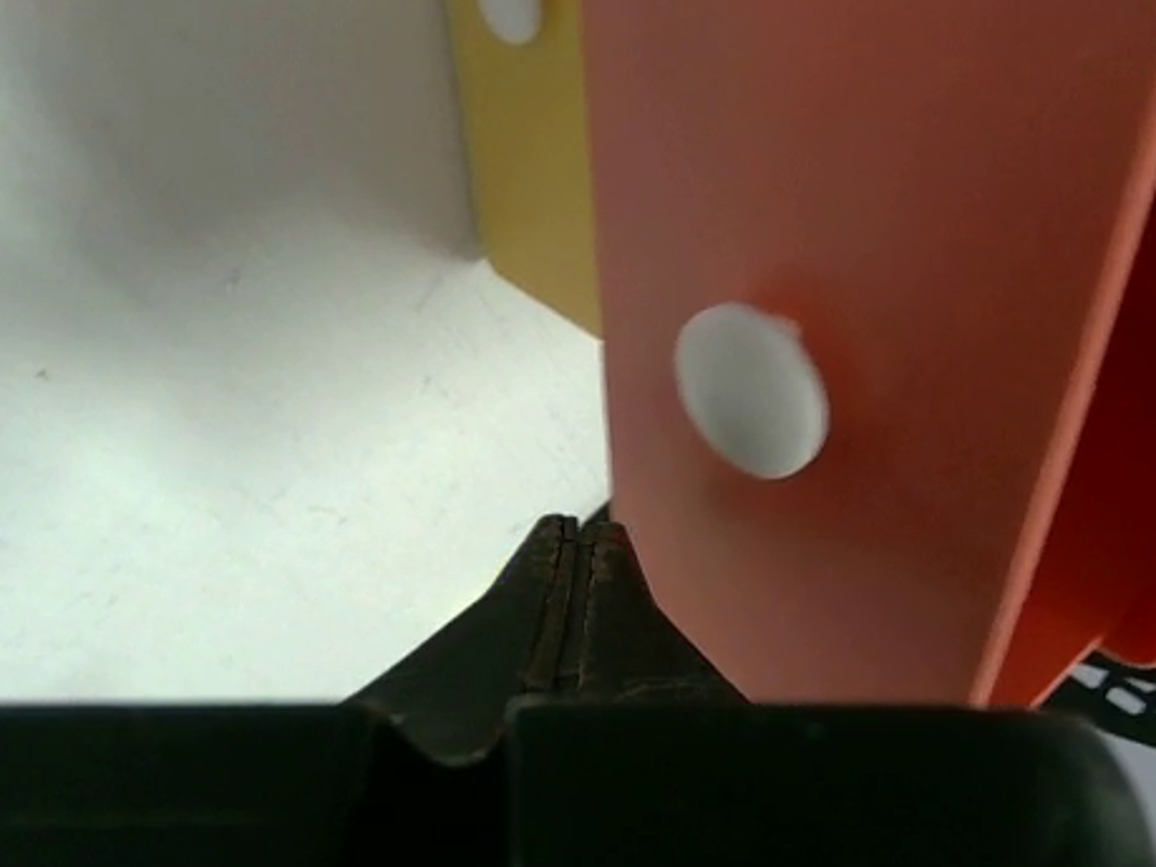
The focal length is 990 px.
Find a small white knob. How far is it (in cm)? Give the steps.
Location: (751, 389)
Edges: (710, 307), (792, 472)
Apparent size = √((792 - 710)² + (472 - 307)²) = 184 px
Actual size ≈ 2.2 cm
Distance = focal length × actual size / apparent size = 990 × 2.2 / 184 = 11.8 cm
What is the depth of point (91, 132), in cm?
22.3
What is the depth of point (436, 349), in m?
0.326
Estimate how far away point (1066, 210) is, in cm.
7.9
